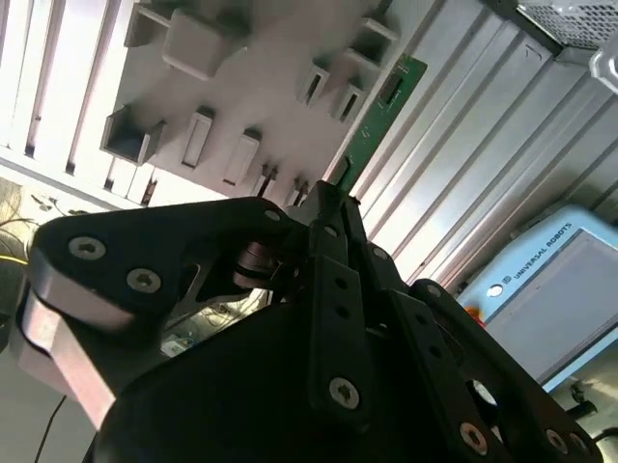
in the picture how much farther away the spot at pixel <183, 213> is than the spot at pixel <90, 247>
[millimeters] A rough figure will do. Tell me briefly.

That's about 22 millimetres.

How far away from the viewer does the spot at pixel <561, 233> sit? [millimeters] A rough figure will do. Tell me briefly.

Its depth is about 396 millimetres.

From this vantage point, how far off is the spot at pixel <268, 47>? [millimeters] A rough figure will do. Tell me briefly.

The depth is 329 millimetres.

